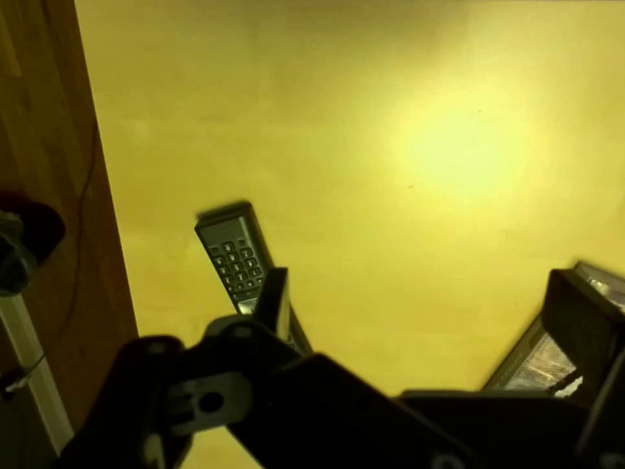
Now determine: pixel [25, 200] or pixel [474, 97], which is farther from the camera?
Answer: pixel [25, 200]
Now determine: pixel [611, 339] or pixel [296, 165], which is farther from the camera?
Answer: pixel [296, 165]
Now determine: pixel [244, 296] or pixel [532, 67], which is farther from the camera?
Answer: pixel [244, 296]
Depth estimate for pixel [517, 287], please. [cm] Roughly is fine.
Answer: 42
